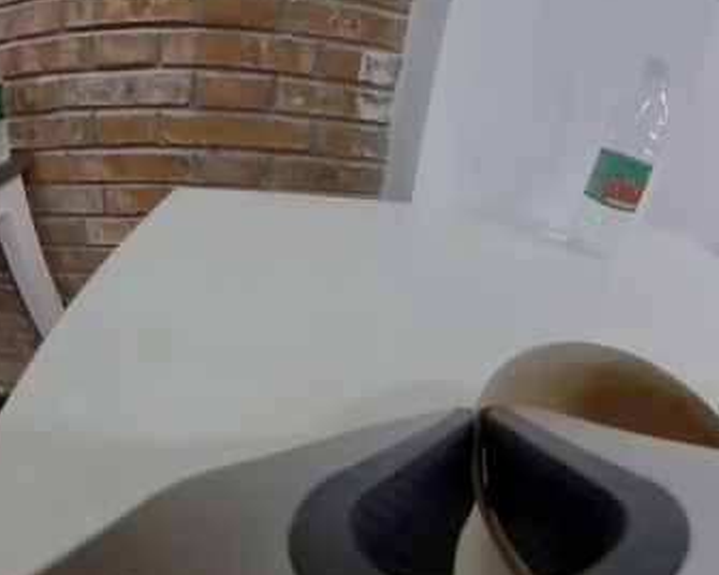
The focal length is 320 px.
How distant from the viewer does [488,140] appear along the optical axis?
1.029 feet

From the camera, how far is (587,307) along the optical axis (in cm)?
22.0

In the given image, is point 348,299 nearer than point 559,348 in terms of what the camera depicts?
No

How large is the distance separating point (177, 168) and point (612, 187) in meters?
0.579

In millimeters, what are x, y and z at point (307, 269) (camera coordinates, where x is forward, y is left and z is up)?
(238, 37, 13)

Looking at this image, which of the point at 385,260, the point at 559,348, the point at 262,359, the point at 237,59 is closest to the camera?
the point at 559,348

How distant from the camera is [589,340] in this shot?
0.624 ft

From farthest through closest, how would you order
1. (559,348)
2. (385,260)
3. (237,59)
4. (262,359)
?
1. (237,59)
2. (385,260)
3. (262,359)
4. (559,348)

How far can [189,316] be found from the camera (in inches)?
7.57

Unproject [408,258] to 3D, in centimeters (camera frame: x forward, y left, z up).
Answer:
(26.0, -3.9, 2.3)

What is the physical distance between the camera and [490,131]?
12.11 inches

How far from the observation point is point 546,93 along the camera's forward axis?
0.917ft

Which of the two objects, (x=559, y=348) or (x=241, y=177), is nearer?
(x=559, y=348)

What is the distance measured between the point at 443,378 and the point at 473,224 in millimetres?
212

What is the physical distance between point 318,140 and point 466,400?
43.6 cm

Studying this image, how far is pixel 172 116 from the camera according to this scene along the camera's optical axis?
42.5 centimetres

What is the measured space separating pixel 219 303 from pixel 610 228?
0.357 metres

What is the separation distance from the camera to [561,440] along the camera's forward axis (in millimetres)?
78

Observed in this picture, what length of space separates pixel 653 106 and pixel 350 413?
369 mm

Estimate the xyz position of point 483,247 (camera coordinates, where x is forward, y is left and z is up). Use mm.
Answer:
(285, -115, 37)

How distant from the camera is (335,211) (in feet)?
1.040

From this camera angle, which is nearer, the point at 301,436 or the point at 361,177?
the point at 301,436

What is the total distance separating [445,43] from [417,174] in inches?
5.50
